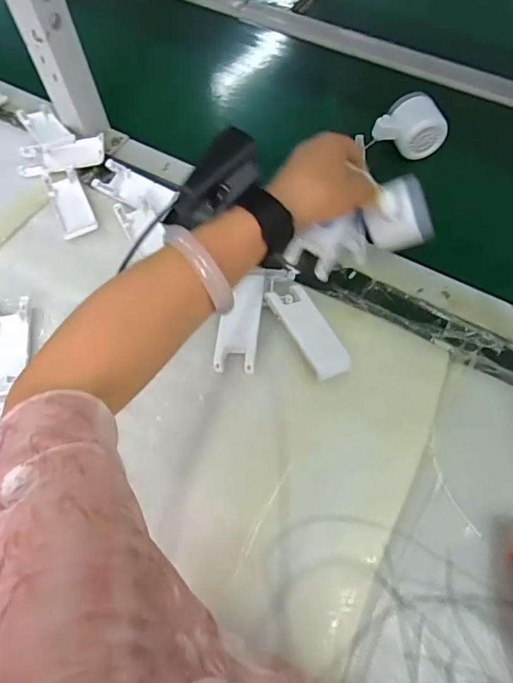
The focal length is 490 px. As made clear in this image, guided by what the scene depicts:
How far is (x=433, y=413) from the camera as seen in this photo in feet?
1.453

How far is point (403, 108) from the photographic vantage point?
0.578m

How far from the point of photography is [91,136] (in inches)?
24.06

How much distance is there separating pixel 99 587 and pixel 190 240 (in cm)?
22.0

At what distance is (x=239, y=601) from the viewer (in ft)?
1.210

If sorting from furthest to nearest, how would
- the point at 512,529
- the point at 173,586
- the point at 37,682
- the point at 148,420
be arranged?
1. the point at 148,420
2. the point at 512,529
3. the point at 173,586
4. the point at 37,682

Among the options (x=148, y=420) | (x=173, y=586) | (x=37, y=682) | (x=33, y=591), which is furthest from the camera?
(x=148, y=420)

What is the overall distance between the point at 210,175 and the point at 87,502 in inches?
8.69

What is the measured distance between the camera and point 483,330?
485 mm

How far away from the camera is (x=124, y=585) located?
0.209 meters

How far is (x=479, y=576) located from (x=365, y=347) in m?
0.206

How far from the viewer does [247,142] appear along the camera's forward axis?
1.123 feet

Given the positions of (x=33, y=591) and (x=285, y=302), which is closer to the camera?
(x=33, y=591)

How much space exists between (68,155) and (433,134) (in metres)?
0.435

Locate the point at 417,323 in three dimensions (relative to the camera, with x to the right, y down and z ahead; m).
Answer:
(0.163, -0.018, 0.500)

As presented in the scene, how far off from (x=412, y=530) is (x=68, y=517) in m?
0.287

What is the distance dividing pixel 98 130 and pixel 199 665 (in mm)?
594

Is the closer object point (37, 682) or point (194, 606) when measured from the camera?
point (37, 682)

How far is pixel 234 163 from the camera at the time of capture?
0.339m

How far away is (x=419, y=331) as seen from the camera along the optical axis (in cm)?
48.4

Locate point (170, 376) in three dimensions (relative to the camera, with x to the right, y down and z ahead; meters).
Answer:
(-0.081, 0.033, 0.463)

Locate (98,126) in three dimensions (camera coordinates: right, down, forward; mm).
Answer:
(-196, -267, 615)

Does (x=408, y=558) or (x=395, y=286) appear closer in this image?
(x=408, y=558)
